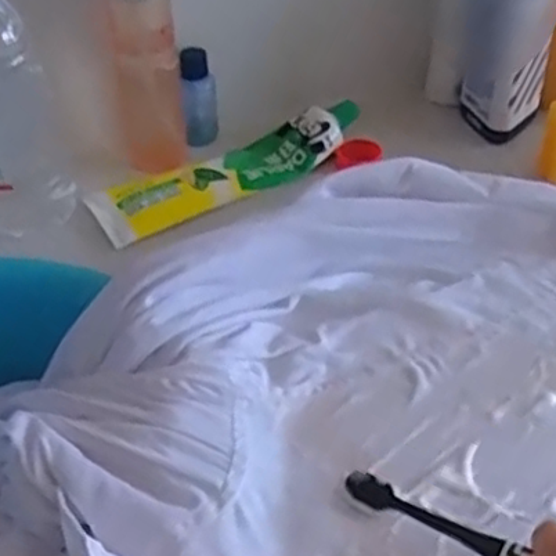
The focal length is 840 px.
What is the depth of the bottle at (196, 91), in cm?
61.2
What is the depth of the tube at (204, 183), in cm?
58.6
